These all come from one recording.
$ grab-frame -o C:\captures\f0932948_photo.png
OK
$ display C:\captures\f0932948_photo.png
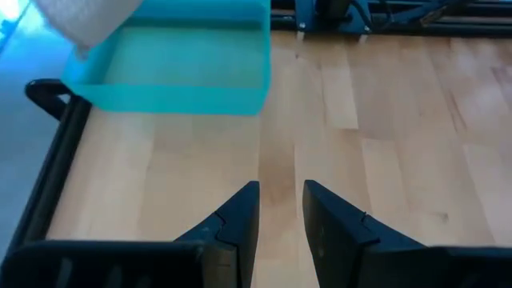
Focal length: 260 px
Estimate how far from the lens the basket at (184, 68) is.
39.1 centimetres
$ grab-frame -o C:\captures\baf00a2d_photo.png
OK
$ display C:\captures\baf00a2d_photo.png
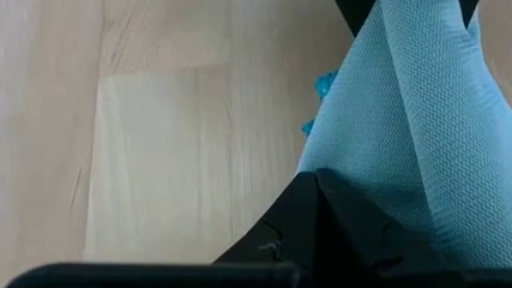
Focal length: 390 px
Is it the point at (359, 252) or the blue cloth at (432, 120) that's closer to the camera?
the point at (359, 252)
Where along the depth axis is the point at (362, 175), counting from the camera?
10.1 centimetres
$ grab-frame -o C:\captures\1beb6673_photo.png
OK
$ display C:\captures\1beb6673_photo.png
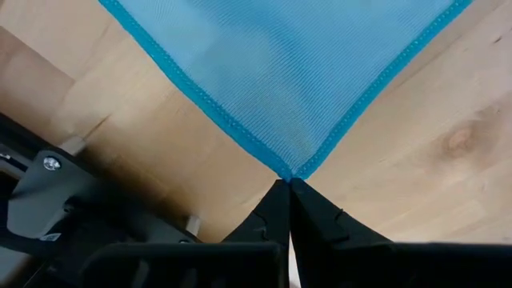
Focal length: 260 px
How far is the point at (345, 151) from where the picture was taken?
17.3 centimetres
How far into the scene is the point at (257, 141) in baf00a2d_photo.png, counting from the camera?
12.1 centimetres
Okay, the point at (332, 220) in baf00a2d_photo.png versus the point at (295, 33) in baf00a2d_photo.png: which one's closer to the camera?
the point at (332, 220) in baf00a2d_photo.png
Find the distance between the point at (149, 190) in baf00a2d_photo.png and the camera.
12.3 centimetres
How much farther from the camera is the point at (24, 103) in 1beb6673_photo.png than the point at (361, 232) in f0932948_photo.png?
10.3 centimetres
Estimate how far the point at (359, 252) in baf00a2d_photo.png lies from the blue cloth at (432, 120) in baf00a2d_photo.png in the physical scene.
4.1 centimetres
